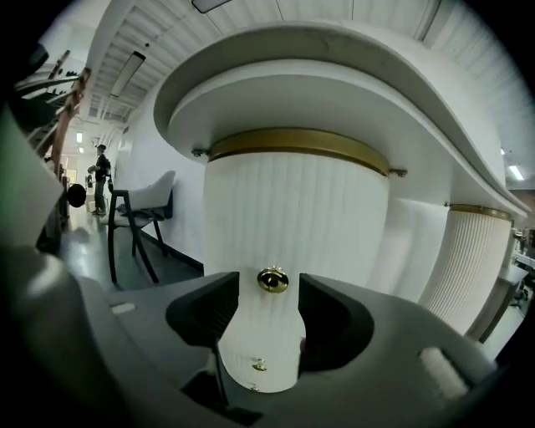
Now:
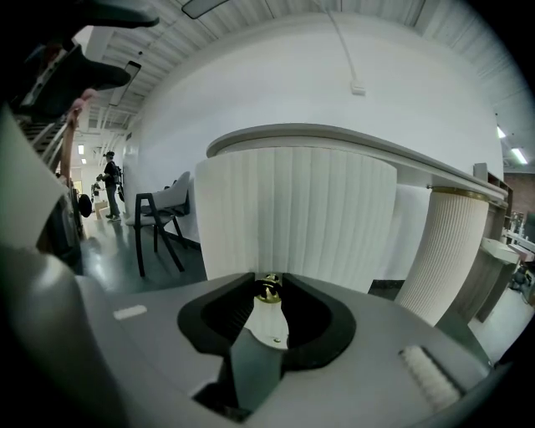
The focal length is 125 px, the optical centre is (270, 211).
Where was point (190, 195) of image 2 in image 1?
[174, 197]
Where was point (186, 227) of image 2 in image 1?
[168, 232]
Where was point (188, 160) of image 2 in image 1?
[177, 160]
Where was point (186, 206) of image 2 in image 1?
[169, 208]
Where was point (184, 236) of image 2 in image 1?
[164, 241]
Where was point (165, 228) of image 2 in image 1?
[145, 231]
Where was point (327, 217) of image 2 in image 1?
moved
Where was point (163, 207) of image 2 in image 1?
[140, 208]
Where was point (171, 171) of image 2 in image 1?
[159, 170]
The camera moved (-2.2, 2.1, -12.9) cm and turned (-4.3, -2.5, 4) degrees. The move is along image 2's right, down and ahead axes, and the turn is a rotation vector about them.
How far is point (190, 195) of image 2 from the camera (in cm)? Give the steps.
Match in image 1: (174, 197)
Lens distortion: too large to triangulate
Depth by eye ≈ 105.9 cm
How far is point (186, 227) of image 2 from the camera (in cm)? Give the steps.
Match in image 1: (168, 232)
Lens distortion: too large to triangulate
Depth by eye ≈ 115.6 cm
